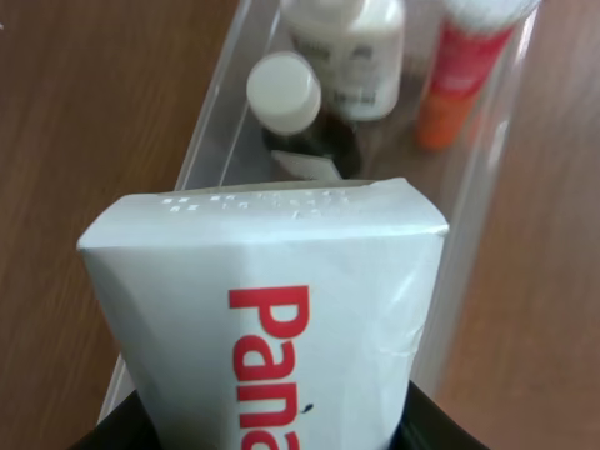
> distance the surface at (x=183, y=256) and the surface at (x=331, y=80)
~187 mm.
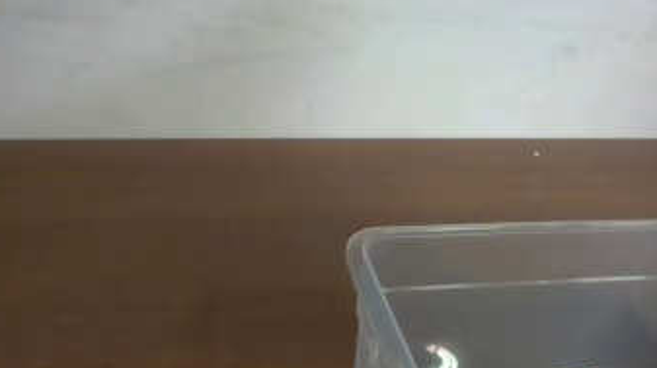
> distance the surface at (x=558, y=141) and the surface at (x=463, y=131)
~114 mm.
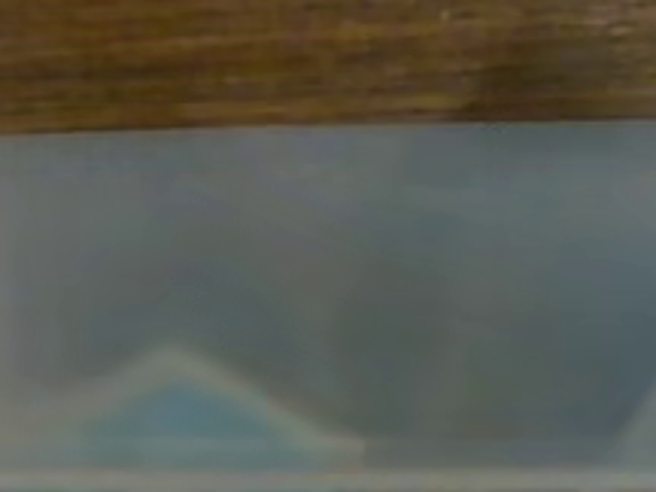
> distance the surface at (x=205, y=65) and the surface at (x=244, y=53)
~4 mm.
